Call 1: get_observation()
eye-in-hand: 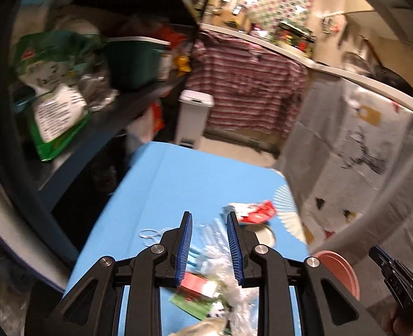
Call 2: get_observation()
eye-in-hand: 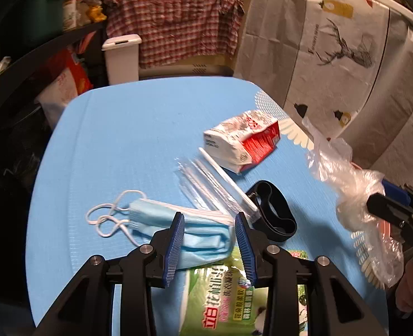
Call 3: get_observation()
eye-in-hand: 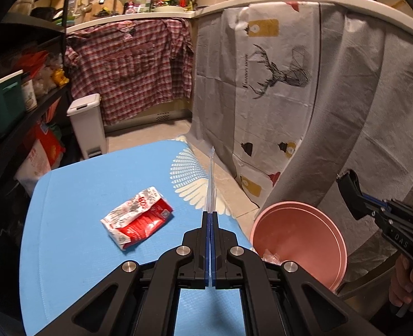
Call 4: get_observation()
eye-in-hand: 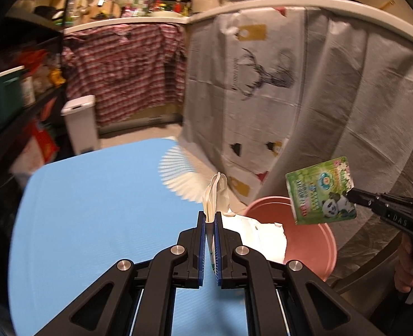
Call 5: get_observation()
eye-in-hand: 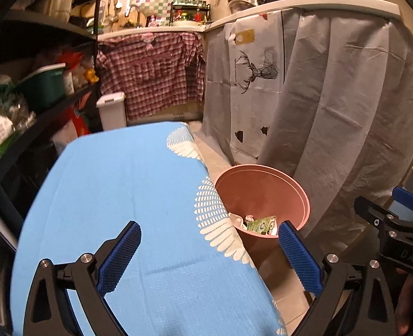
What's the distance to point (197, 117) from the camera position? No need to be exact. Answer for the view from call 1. ~1007mm
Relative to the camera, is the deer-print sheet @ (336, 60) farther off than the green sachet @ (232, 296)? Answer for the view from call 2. Yes
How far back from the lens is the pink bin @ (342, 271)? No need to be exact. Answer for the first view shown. ~345mm
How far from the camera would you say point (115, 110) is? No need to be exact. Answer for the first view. ~321mm
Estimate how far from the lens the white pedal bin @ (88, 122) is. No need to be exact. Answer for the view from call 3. ~753mm
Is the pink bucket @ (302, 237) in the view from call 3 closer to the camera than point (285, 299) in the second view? No
